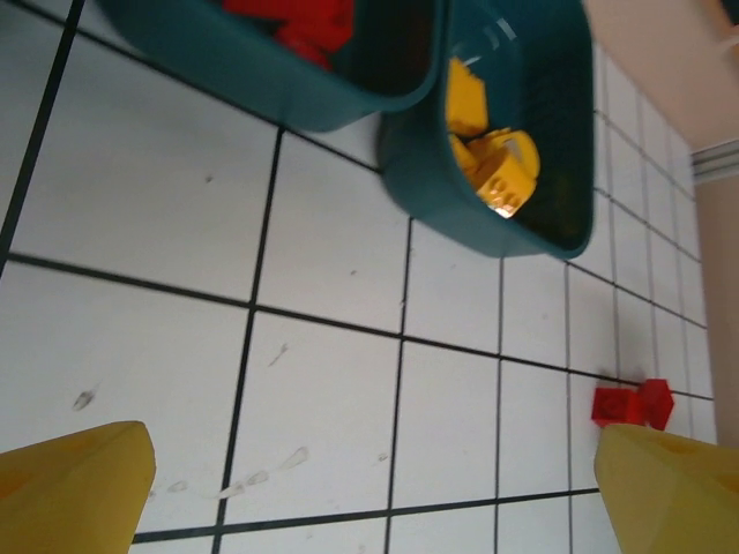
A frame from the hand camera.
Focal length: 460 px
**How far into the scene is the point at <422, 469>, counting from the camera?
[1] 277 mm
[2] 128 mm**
1

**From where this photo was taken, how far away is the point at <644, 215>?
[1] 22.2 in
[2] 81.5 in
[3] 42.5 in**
1

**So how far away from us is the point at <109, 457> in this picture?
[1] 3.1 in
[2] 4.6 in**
1

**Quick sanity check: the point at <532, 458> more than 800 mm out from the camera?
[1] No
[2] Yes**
1

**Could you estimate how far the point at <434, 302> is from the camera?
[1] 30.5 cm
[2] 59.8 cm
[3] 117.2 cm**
1

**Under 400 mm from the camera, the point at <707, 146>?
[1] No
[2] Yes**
1

